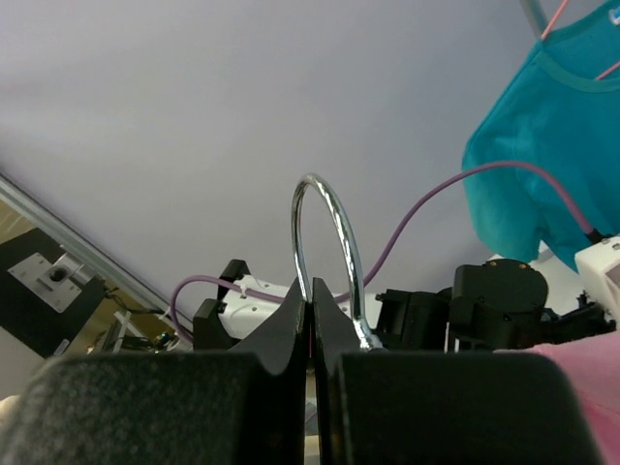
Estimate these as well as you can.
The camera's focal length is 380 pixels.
From the spot at x=481, y=222, how far is the spot at x=356, y=239?
A. 46 cm
B. 30 cm
B
Report the depth value at the spot at x=521, y=290.
A. 14 cm
B. 29 cm
B
Find the depth of the spot at x=495, y=275.
A. 66 cm
B. 30 cm
B
Estimate how far from the lens the spot at x=356, y=239 is.
A. 78 cm
B. 170 cm
A
Give the 3D distance separating the spot at x=495, y=275 and the spot at x=88, y=162.
A. 68 cm
B. 31 cm
A
Can you measure the spot at x=521, y=290 to the spot at x=256, y=256?
A. 27 cm
B. 13 cm
C. 6 cm
D. 56 cm
D
